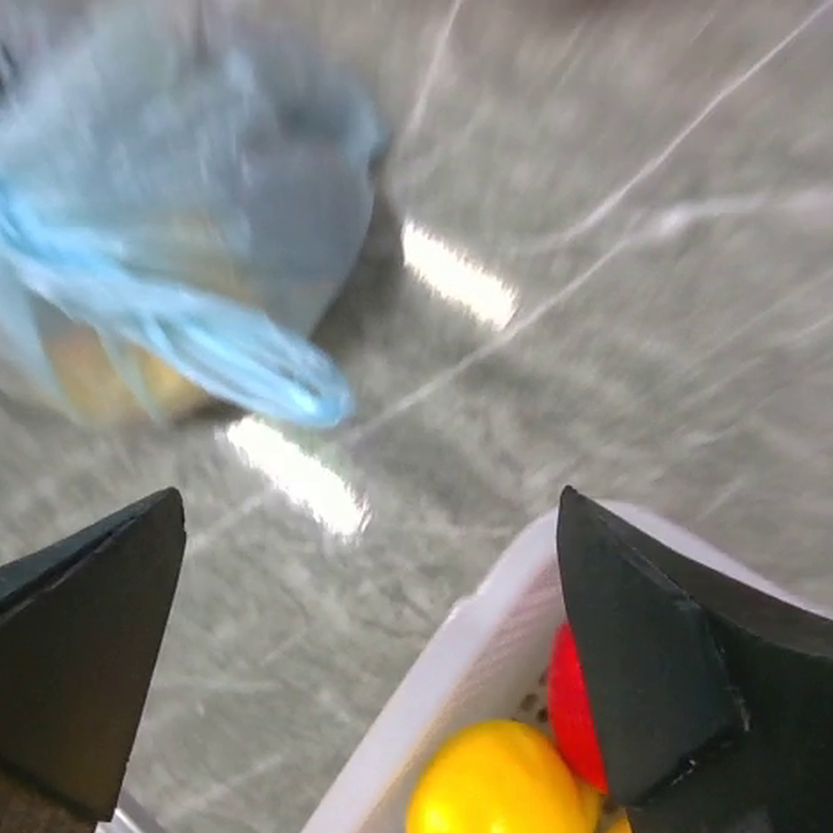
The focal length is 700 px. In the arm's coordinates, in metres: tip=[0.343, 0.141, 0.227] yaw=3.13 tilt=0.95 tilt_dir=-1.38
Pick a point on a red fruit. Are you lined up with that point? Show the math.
Red fruit: pixel (573, 722)
Going straight down, the gripper lands at: (501, 476)
Offset right in the picture ≈ 0.037 m
Offset up in the picture ≈ -0.093 m
Picture right, in the arm's axes = (cos(yaw), sin(yaw)) = (cos(3.13), sin(3.13)) = (-1.000, 0.012)
Picture up, in the arm's axes = (-sin(yaw), cos(yaw)) = (-0.012, -1.000)
Move = offset right * picture right + offset up * picture up = 0.037 * (-1.000, 0.012) + (-0.093) * (-0.012, -1.000) = (-0.036, 0.093) m
Target = tip + move = (0.343, 0.141) + (-0.036, 0.093) = (0.307, 0.234) m
Length of the move = sqrt((-0.036)^2 + 0.093^2) = 0.100 m
Lined up (within 0.02 m)? 0.100 >= 0.02, so no
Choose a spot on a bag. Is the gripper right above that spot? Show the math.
Bag: pixel (116, 208)
Going straight down, the gripper lands at: (501, 476)
Offset right in the picture ≈ -0.132 m
Offset up in the picture ≈ 0.107 m
Picture right, in the arm's axes = (cos(yaw), sin(yaw)) = (cos(3.13), sin(3.13)) = (-1.000, 0.012)
Picture up, in the arm's axes = (-sin(yaw), cos(yaw)) = (-0.012, -1.000)
Move = offset right * picture right + offset up * picture up = -0.132 * (-1.000, 0.012) + 0.107 * (-0.012, -1.000) = (0.131, -0.109) m
Target = tip + move = (0.343, 0.141) + (0.131, -0.109) = (0.474, 0.032) m
Length of the move = sqrt(0.131^2 + (-0.109)^2) = 0.170 m
Lined up (within 0.02 m)? 0.170 >= 0.02, so no
